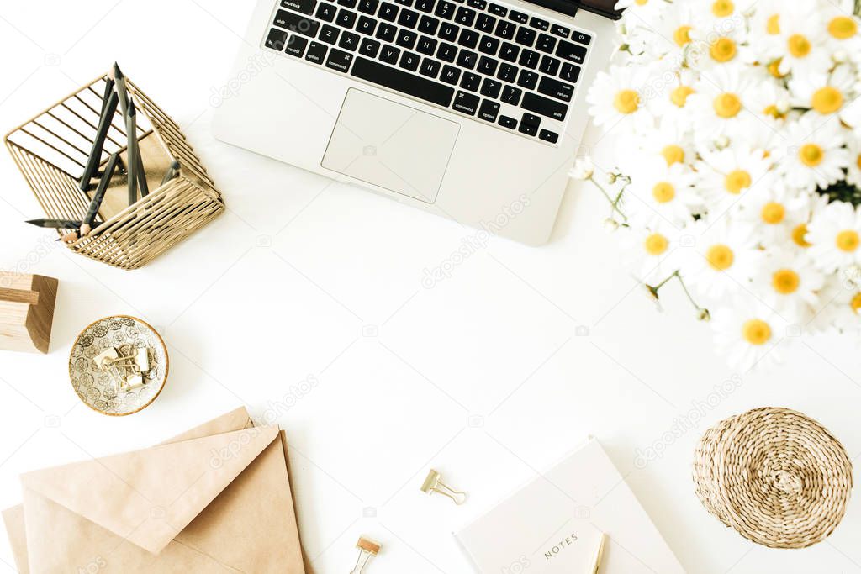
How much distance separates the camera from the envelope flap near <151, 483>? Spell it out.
Seven hundred nine millimetres.

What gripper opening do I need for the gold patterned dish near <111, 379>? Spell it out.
Eighty-eight millimetres.

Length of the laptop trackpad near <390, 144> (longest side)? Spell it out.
One hundred three millimetres.

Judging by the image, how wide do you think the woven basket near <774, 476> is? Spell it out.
One hundred thirty millimetres.

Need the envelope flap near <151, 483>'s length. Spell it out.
Two hundred twenty-two millimetres.

